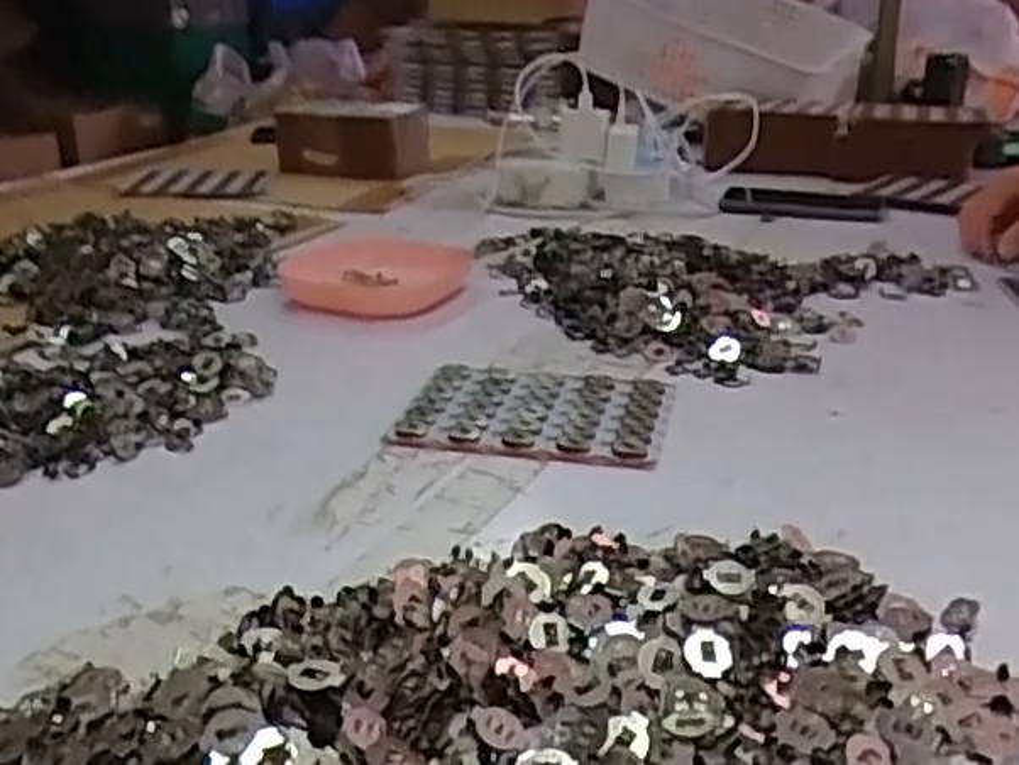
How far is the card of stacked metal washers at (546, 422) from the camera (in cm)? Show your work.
Edge pixels: (409, 402), (666, 426)
Actual size ≈ 15.0 cm
Size in the image = √((666 − 409)² + (426 − 402)²) = 258 px
Focal length ≈ 1080 px
Distance from the camera = focal length × actual size / size in the image = 1080 × 15.0 / 258 = 62.8 cm
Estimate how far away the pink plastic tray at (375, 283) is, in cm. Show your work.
Edge pixels: (278, 275), (469, 275)
Actual size ≈ 15.2 cm
Size in the image = 469 − 278 = 191 px
Distance from the camera = focal length × actual size / size in the image = 1080 × 15.2 / 191 = 85.9 cm
